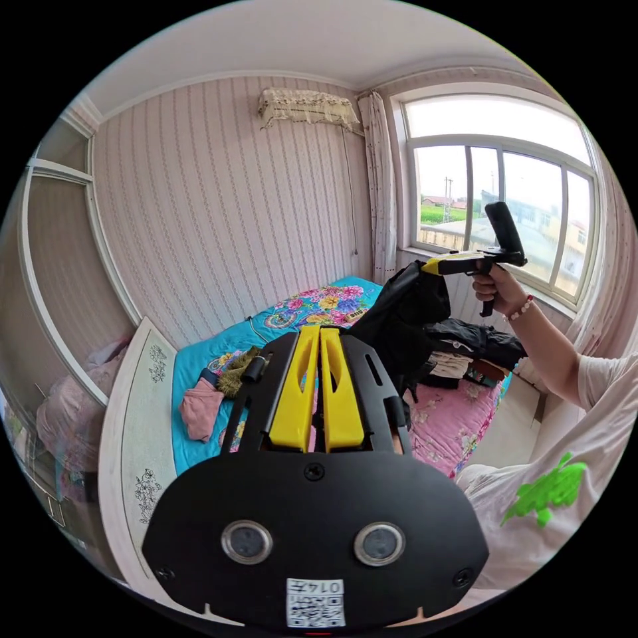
Q1. The spot at pixel (310,304) is how far from the camera?
1. 0.9 metres 2. 1.8 metres
A1. 2. 1.8 metres

Q2. Which is the closer of the two, the spot at pixel (157,333) or the spot at pixel (311,293)?
1. the spot at pixel (157,333) 2. the spot at pixel (311,293)
A2. 1. the spot at pixel (157,333)

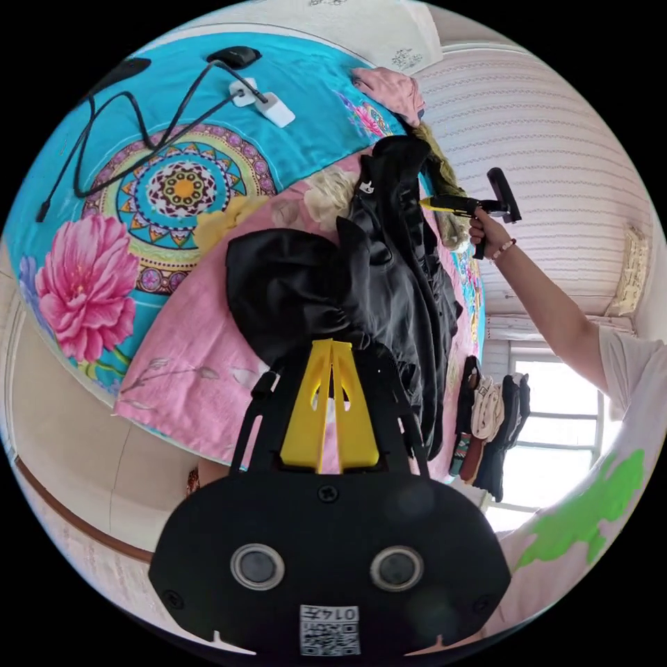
Q3. The spot at pixel (488,469) is how far from the camera?
1. 0.7 metres 2. 0.3 metres 3. 0.2 metres 4. 1.3 metres
A3. 1. 0.7 metres

Q4. Which is the closer of the two, the spot at pixel (285,452) or the spot at pixel (166,283)?
1. the spot at pixel (166,283) 2. the spot at pixel (285,452)
A4. 2. the spot at pixel (285,452)

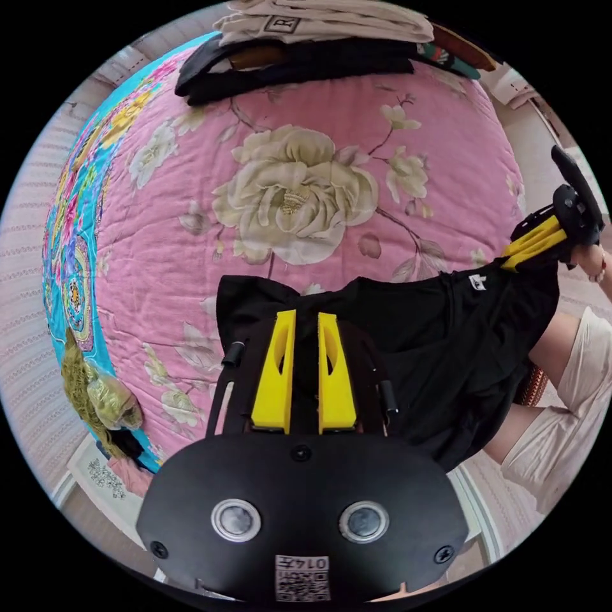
Q5. The spot at pixel (464,303) is how far from the camera?
1. 0.1 metres 2. 0.2 metres
A5. 2. 0.2 metres

Q6. Which is the closer of the two, the spot at pixel (346,206) or the spot at pixel (162,342)?
1. the spot at pixel (162,342) 2. the spot at pixel (346,206)
A6. 2. the spot at pixel (346,206)

